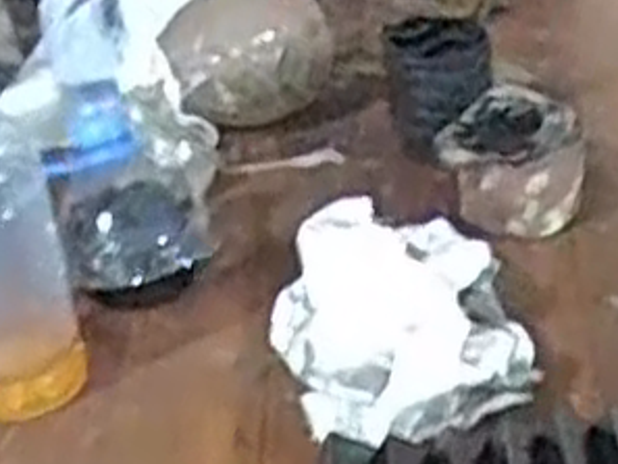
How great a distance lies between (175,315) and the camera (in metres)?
0.762

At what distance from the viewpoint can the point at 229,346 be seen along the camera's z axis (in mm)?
728

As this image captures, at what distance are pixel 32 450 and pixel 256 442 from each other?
105mm

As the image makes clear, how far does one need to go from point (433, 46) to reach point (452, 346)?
27.8cm

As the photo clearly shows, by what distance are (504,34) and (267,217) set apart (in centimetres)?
27.7

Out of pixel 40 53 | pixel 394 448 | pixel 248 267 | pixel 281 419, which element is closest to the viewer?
pixel 394 448

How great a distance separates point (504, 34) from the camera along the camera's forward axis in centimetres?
100.4

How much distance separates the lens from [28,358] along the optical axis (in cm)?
68.7

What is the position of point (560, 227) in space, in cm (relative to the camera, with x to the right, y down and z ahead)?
(14.1, -0.3, 77.9)

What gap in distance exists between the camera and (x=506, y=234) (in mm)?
785

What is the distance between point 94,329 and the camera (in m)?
0.749

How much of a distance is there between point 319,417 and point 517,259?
15.8 centimetres

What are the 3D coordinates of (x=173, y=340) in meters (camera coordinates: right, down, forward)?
(-0.071, 0.057, 0.743)

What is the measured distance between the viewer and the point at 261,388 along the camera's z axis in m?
0.697

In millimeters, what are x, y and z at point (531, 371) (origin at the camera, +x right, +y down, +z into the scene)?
(106, 66, 663)

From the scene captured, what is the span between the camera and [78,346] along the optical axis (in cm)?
70.8

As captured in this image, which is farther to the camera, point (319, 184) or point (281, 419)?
point (319, 184)

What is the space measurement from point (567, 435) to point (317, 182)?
0.333 metres

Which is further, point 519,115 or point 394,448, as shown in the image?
point 519,115

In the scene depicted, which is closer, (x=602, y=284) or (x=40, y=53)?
(x=602, y=284)

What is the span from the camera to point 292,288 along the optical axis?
729 millimetres

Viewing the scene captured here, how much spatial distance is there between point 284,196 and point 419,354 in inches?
9.48

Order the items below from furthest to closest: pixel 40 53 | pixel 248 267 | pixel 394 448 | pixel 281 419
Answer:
pixel 40 53 > pixel 248 267 > pixel 281 419 > pixel 394 448
